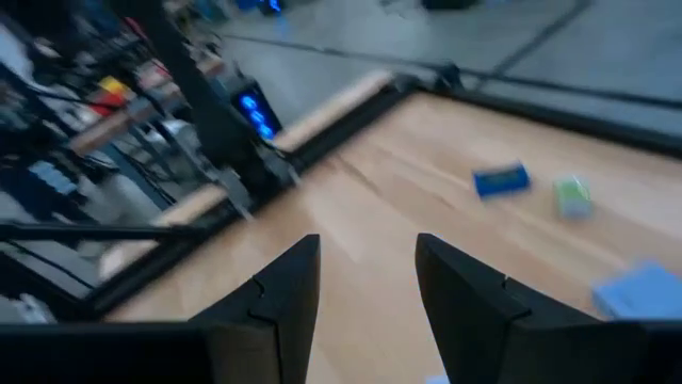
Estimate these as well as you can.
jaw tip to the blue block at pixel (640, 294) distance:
30 centimetres
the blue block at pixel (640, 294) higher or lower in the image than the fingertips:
lower
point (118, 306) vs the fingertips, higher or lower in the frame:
lower
